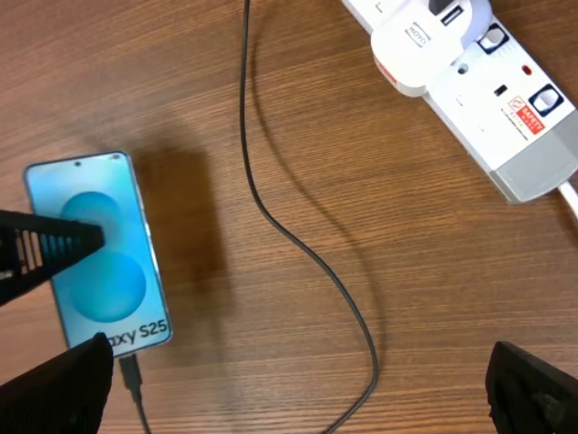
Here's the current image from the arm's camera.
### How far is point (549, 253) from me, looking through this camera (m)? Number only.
0.274

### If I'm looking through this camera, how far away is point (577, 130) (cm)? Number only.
24.7

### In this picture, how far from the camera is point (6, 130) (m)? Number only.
0.397

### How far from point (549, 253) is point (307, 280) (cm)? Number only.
18.0

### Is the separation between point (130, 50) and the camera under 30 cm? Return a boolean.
false

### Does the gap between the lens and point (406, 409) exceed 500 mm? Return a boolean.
false

